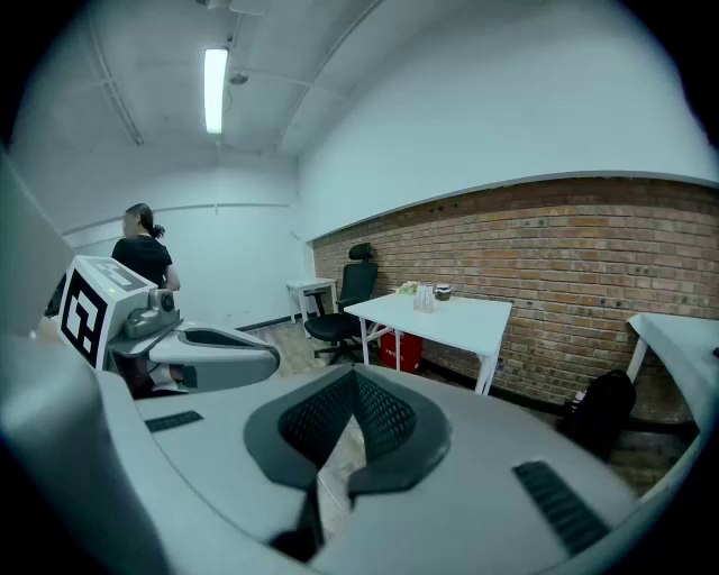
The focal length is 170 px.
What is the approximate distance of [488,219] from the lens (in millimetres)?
883

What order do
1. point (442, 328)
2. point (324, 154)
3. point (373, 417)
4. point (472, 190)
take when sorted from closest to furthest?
point (373, 417)
point (442, 328)
point (472, 190)
point (324, 154)

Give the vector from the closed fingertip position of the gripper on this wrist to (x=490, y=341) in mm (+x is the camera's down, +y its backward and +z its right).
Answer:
(135, -353, 436)

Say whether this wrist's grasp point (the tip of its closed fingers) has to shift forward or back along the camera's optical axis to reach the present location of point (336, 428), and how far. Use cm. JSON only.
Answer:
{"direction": "back", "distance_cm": 2.4}

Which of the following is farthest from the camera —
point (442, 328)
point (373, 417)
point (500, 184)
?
point (500, 184)

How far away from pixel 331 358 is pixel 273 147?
11.656 feet

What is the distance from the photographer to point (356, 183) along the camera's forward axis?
1.614 m

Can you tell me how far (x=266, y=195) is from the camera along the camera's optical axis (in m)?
2.519

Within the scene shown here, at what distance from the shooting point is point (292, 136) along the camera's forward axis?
2.093 meters

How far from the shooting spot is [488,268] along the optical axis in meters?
0.937

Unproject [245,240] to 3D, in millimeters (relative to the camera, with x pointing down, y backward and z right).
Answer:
(-701, -2388, -1822)

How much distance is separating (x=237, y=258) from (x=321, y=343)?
186.4cm

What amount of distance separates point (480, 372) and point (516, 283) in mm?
648

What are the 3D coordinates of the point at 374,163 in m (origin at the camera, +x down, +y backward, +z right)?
(-1.123, -1.376, 0.144)

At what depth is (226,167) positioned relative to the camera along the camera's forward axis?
202.8cm

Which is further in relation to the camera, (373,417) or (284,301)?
(284,301)

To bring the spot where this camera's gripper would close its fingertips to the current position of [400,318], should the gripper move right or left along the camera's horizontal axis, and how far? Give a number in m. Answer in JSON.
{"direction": "right", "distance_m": 0.203}

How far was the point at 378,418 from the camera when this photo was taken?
3.16 inches

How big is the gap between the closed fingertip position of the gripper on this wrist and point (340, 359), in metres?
1.704

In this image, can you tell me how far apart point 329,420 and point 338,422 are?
0.011 m

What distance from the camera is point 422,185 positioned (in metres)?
1.071

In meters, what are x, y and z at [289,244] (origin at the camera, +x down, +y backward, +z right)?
(-0.715, -2.845, -1.237)

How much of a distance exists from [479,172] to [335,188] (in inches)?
63.89

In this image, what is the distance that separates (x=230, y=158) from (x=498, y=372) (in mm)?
4283

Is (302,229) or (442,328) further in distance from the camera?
(302,229)

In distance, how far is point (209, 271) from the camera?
2.078 m

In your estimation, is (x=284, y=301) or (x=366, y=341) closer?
(x=366, y=341)
